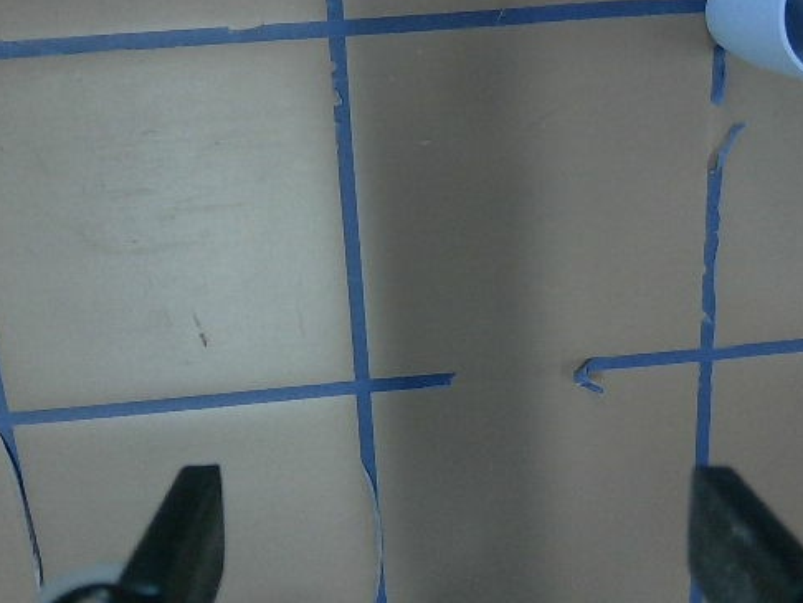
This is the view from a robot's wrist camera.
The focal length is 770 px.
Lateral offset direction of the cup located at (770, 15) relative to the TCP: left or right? Right.
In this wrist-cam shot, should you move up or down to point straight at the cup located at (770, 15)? Up.
